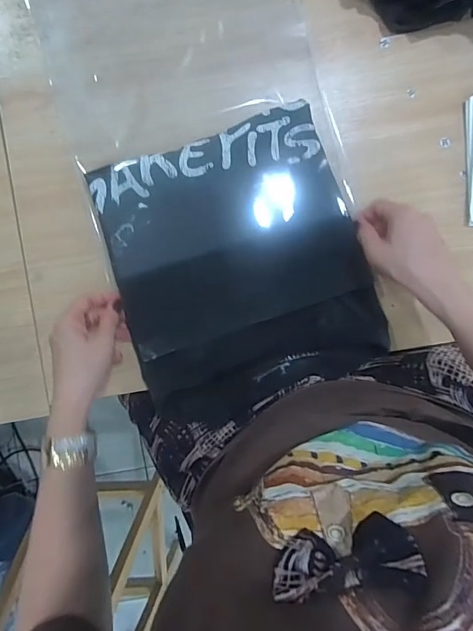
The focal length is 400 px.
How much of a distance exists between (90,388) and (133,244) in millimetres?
156

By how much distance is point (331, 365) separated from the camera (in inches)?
18.74

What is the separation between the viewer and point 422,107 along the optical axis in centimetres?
44.1

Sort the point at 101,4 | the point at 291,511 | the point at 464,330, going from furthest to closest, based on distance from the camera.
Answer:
the point at 101,4 → the point at 464,330 → the point at 291,511

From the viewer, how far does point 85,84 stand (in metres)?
0.421

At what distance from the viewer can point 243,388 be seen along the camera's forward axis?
1.522 ft

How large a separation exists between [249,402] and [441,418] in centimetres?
18.9

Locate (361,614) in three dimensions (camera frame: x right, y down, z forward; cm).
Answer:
(5.6, 13.3, 21.5)

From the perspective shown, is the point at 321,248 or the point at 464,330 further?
the point at 321,248

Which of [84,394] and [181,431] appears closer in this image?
[84,394]

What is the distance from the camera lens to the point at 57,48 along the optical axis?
0.414m

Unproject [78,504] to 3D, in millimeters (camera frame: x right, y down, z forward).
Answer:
(-142, 161, 378)

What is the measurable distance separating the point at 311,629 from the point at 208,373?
0.264 metres

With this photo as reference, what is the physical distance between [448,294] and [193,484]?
0.326 metres

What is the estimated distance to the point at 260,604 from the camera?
23.1 cm

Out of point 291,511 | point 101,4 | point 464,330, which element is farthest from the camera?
point 101,4

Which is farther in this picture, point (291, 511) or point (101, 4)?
point (101, 4)

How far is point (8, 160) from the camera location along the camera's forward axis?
435mm

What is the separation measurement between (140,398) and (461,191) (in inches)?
17.43

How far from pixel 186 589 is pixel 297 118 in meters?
0.415

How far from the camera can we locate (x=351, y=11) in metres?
0.418

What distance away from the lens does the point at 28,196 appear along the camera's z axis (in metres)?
0.446

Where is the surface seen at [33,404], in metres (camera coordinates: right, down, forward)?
(-0.235, 0.097, 0.468)
